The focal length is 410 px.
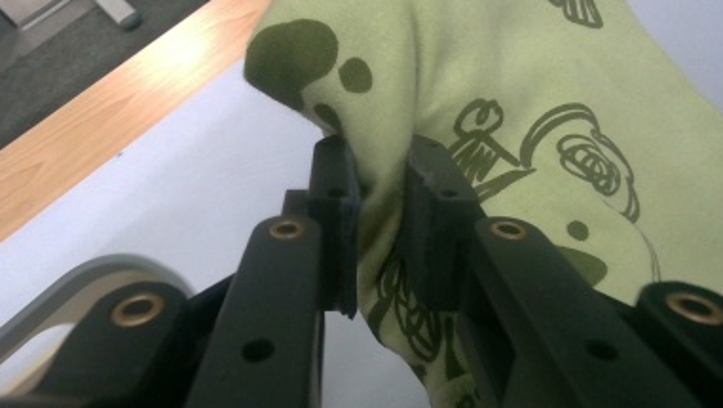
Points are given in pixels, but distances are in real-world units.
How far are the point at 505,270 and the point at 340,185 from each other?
3.8 cm

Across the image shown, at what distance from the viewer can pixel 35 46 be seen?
128.8 centimetres

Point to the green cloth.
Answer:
(515,124)

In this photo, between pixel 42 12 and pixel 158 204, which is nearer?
pixel 158 204

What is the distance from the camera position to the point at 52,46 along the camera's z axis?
4.219ft

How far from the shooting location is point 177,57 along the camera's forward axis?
1.194 ft

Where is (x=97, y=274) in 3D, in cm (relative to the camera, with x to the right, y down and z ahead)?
(-11.7, 3.1, 17.7)

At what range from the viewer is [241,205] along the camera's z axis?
0.917 ft

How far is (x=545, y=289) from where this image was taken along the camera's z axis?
0.065 meters

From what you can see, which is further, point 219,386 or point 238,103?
point 238,103

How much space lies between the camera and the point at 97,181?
29.3cm

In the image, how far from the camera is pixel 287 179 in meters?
0.287

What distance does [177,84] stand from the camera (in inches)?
13.82

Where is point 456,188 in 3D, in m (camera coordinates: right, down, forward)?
(0.020, -0.003, 0.089)

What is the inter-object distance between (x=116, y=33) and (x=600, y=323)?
1.594m

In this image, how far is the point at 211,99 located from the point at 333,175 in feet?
0.859

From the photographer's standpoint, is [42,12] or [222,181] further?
[42,12]
